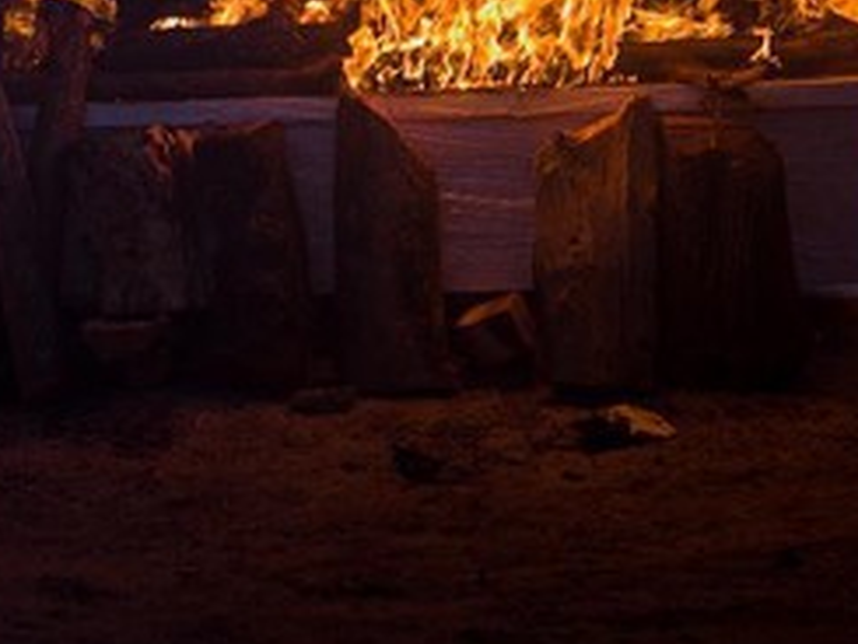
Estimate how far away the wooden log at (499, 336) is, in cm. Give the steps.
Endpoints: (503, 294), (503, 380)
Actual span: about 24.9 cm
Span in the image = 380 - 294 = 86 px
Focal length: about 1760 px
Depth = focal length * actual span / span in the image = 1760 * 24.9 / 86 = 509.6 cm
